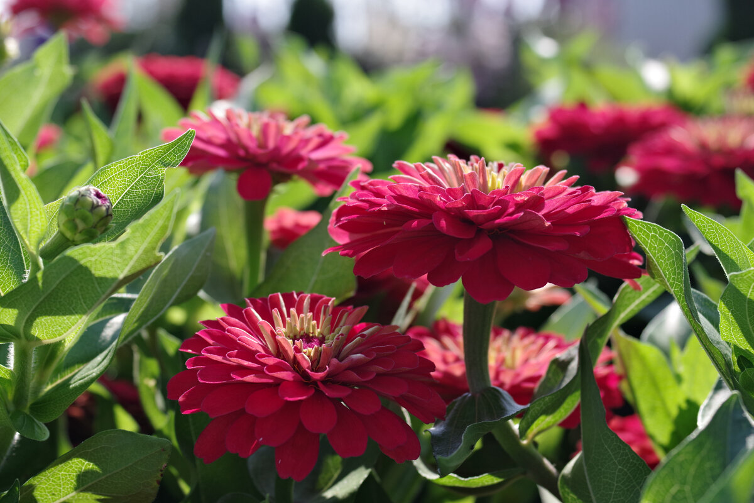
Depth of the layered petal rosette located at <483, 227> from the viewer?

0.303 m.

The dark green leaf located at <171, 282> is how far from the camera?

0.331 m.

Which lies at a shorter distance from the camera: the spot at pixel <347, 363> or the spot at pixel <648, 384>?

The spot at pixel <347, 363>.

Find the depth of the green stem located at <477, 341>.

0.332 m.

Now find how far the dark green leaf located at <171, 282> is from the green stem located at <477, 341>.

0.092 m.

In the actual world, the layered petal rosette located at <483, 227> is how far from the green leaf located at <679, 287>?

0.056 m.

Find the distance between the spot at pixel <147, 249> and the spot at pixel <648, 384>.

0.175 m.

